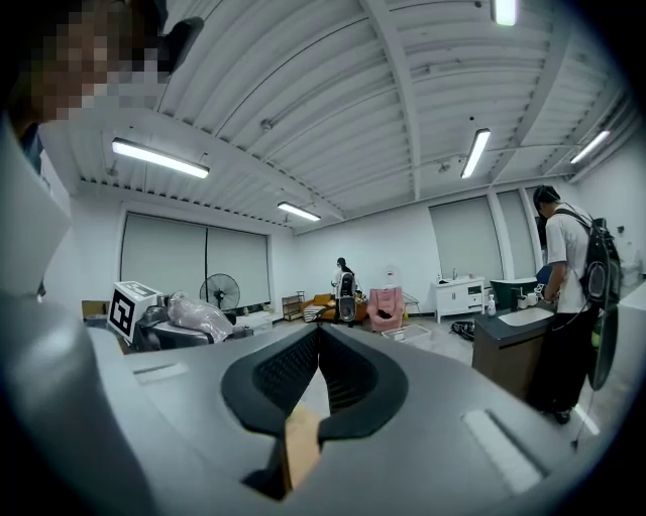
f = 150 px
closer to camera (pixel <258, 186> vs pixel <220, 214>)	pixel <258, 186>
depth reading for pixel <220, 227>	10.9 feet
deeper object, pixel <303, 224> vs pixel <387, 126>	pixel <303, 224>
